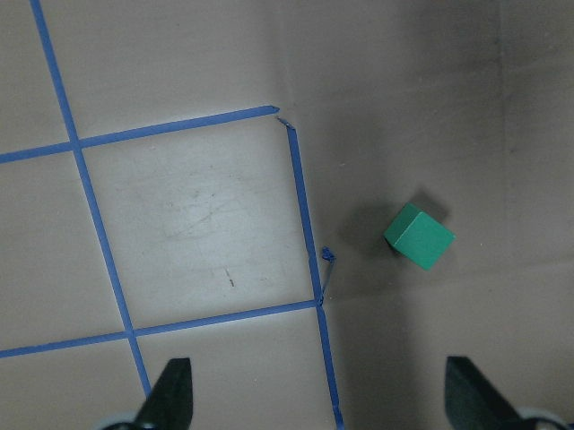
Roughly how far is pixel [107, 125] from pixel [217, 121] in the actual scene?
=> ~4.8 in.
what's the real distance pixel [511, 367] to pixel [137, 90]
=> ~22.4 in.
How far into the scene is pixel [319, 41], counting from the camera?
=> ~17.3 in.
Estimate the distance that separates pixel [91, 69] and pixel [89, 177].
=> ~4.6 in.
